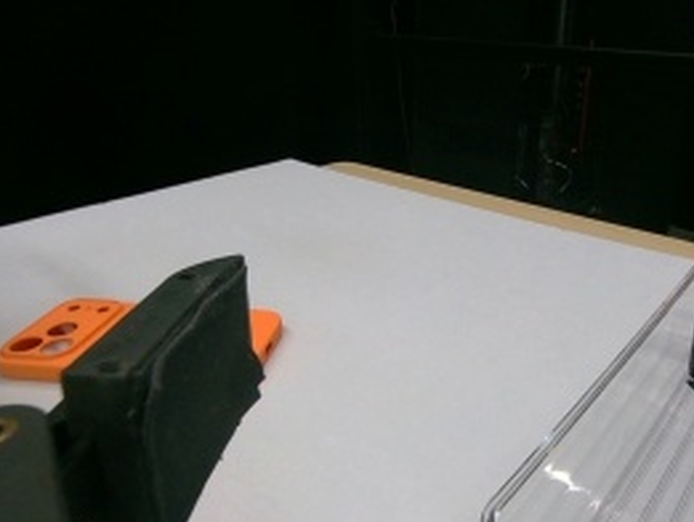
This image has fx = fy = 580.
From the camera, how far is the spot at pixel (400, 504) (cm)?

~24.3cm

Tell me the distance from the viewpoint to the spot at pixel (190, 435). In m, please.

~0.079m

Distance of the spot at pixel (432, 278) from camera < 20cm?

nope

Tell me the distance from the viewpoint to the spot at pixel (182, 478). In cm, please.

~7.7cm

